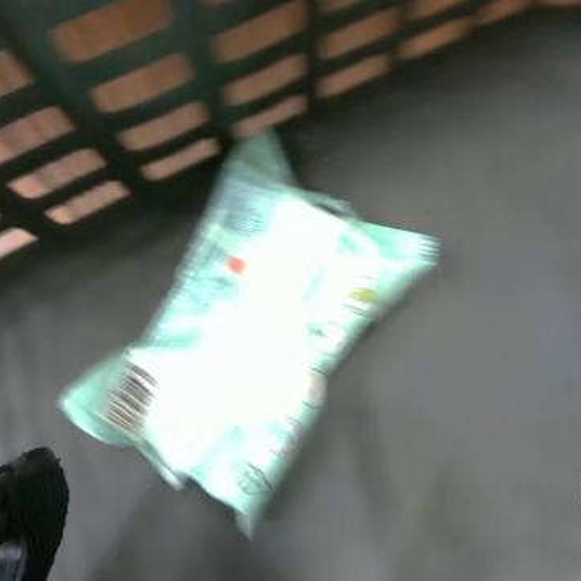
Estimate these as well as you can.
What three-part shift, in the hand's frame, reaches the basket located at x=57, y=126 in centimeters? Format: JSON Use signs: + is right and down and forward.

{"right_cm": -8.2, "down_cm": -4.8, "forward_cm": 9.3}

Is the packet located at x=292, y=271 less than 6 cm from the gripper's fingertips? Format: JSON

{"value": false}

